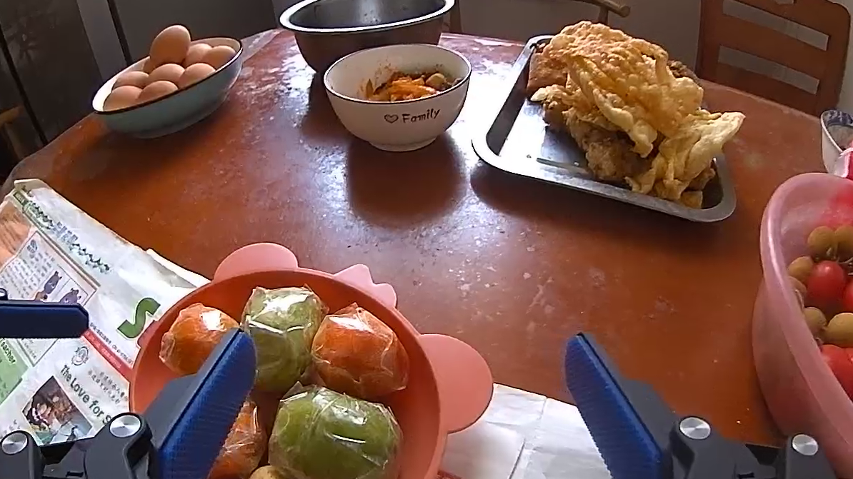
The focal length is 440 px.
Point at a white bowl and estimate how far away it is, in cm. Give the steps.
Position in the image: (388, 125)
Edges: (328, 97), (465, 97)
Apparent size = 465 − 328 = 137 px
True size ≈ 9.8 cm
Distance from the camera = focal length × true size ÷ apparent size = 440 × 9.8 ÷ 137 = 31.5 cm
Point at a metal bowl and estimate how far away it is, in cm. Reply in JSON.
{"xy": [344, 31], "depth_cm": 36.7}
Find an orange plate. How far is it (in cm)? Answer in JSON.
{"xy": [448, 392], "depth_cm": 17.0}
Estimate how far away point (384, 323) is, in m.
0.202
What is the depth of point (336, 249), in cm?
27.1
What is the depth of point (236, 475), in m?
0.150
